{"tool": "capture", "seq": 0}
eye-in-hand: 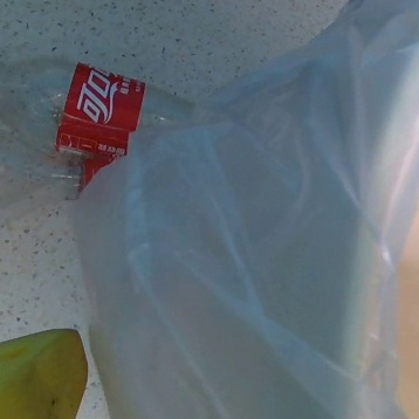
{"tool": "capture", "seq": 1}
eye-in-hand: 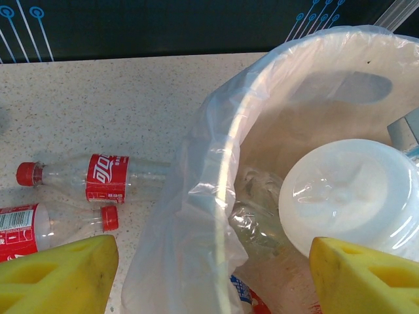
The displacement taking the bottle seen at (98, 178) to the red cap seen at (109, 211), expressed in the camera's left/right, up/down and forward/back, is 0.011 m right, 0.042 m down and 0.006 m forward.
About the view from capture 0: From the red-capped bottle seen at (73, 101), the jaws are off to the right as seen in the photo.
